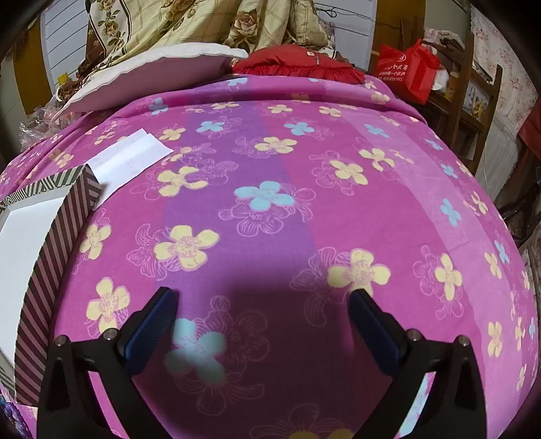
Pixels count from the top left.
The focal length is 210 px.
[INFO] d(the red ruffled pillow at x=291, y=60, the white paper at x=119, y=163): 437 millimetres
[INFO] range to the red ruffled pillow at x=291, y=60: 361 millimetres
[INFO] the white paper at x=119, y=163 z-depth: 194 millimetres
